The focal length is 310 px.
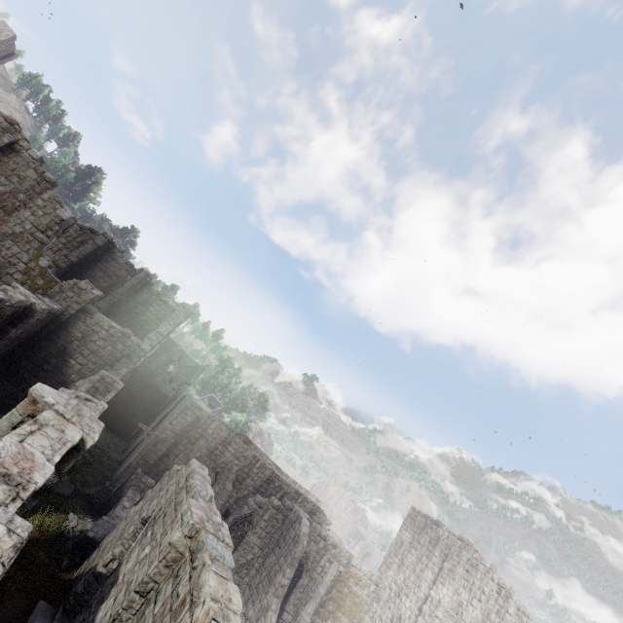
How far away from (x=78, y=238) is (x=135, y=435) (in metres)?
20.3

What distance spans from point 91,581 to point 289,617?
1666 cm

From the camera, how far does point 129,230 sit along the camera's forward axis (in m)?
71.4

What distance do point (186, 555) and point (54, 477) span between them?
3.26 m

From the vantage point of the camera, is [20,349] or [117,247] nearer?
[20,349]

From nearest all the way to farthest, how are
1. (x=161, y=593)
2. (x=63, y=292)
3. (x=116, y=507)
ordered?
(x=161, y=593) → (x=116, y=507) → (x=63, y=292)

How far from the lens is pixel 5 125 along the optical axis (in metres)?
18.4

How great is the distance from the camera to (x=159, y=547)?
7.47 meters

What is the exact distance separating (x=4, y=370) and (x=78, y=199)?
47.9m

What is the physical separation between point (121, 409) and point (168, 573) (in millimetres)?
32245

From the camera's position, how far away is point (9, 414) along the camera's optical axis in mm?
6266

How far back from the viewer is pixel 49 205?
1905 centimetres

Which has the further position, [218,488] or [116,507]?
[218,488]

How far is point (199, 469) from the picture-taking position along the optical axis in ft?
38.3

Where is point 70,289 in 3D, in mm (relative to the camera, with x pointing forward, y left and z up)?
(18922, 14635, 1330)

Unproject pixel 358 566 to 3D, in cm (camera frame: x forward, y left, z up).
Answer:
(2361, -358, -1929)

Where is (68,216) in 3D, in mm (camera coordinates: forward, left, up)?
(19391, 15119, 5908)

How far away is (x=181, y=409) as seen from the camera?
2353 cm

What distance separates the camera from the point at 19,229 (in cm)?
1834

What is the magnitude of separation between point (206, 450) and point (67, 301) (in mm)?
14164

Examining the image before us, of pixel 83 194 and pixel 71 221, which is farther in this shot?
pixel 83 194

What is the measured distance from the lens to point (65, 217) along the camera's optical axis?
19312mm

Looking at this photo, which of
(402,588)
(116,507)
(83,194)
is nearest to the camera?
(116,507)
